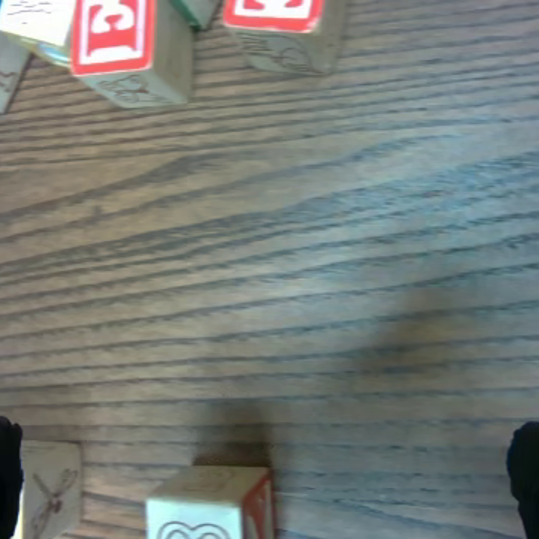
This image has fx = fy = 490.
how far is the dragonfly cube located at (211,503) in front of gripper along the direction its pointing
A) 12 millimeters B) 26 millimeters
B) 26 millimeters
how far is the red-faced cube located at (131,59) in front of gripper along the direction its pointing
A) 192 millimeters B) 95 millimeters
B) 95 millimeters
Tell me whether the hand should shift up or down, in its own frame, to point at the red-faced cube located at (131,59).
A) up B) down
A) up
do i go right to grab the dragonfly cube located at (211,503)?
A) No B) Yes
A) No
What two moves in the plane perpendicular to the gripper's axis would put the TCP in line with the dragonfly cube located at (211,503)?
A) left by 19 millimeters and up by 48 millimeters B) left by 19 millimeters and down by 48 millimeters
B) left by 19 millimeters and down by 48 millimeters
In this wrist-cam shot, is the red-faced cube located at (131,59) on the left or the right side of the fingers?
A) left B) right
A) left
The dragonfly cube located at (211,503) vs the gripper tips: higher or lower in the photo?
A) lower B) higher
A) lower
